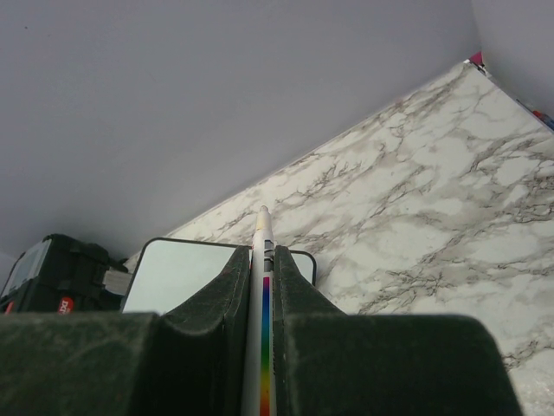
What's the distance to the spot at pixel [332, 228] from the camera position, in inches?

24.4 in.

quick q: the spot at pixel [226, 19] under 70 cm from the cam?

Yep.

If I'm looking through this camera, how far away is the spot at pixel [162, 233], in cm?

91.1 cm.

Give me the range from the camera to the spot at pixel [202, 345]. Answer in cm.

5.4 cm.

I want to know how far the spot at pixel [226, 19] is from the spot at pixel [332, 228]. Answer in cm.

39.7 cm.

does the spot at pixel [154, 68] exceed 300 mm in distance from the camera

Yep.

